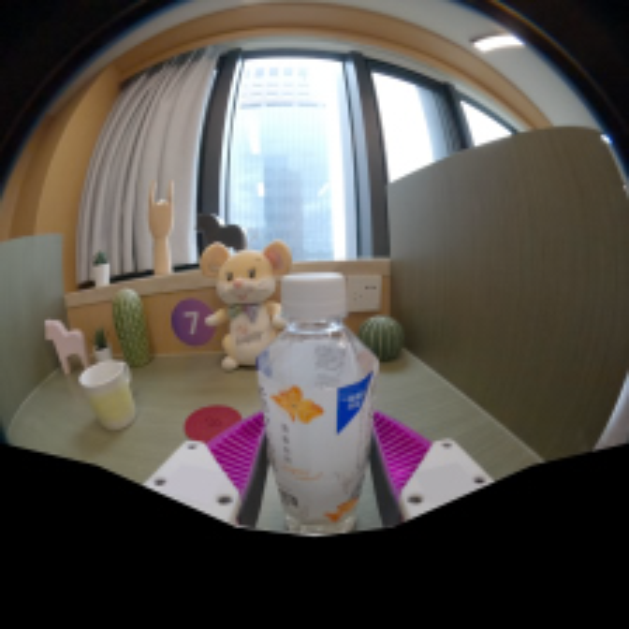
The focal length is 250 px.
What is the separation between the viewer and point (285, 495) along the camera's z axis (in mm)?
125

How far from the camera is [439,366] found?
0.414 metres

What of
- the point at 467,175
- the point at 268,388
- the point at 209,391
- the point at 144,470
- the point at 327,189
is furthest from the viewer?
the point at 327,189

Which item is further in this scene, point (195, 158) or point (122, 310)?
point (195, 158)

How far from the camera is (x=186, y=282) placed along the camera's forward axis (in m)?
0.519

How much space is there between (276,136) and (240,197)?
40.4cm

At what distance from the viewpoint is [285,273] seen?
0.486m

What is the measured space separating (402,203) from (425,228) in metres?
0.106

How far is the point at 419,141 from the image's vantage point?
1.226 meters

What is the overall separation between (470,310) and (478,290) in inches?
1.44

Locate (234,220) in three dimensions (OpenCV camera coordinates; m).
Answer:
(-0.392, -0.454, 1.091)

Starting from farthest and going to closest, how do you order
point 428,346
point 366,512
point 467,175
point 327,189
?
point 327,189, point 428,346, point 467,175, point 366,512

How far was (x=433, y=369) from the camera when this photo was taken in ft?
1.422

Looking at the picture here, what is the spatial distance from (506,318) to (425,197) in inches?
10.75

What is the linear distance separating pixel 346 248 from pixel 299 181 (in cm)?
43.5

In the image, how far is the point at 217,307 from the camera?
1.788 feet

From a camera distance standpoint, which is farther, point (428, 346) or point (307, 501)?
point (428, 346)

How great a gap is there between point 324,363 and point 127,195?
3.338 feet

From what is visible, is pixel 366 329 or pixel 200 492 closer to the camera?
pixel 200 492

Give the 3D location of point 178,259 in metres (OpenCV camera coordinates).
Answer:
(-0.515, -0.203, 0.807)

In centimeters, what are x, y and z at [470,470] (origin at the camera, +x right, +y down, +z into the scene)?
(6.2, 6.3, 6.7)

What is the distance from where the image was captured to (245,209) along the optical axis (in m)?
1.091

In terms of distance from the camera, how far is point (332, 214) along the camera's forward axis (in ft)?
3.936
